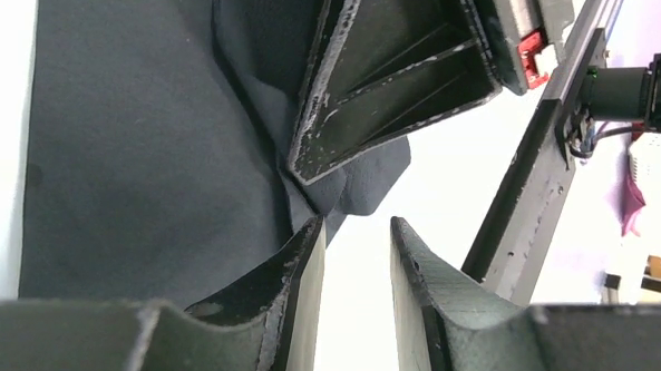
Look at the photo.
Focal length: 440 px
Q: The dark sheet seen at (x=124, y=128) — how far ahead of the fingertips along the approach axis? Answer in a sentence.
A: The forward distance from the fingertips along the tool axis to the dark sheet seen at (x=124, y=128) is 0.011 m.
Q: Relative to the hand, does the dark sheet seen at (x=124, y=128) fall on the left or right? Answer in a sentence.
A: From the hand's current position, the dark sheet seen at (x=124, y=128) is to the left.
